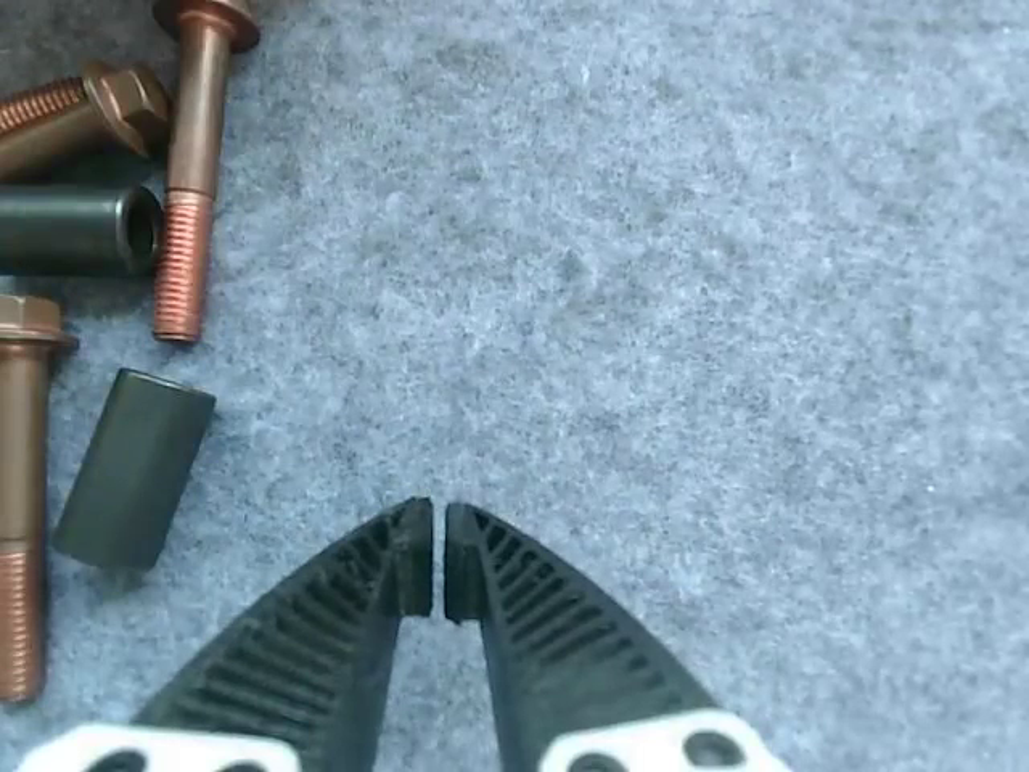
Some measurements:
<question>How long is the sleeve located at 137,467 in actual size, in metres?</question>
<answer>about 0.036m</answer>
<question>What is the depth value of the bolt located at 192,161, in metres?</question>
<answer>about 0.145m</answer>
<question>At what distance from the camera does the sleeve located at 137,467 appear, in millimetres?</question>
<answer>about 138mm</answer>
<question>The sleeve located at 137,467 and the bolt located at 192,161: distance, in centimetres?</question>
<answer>about 6.1cm</answer>
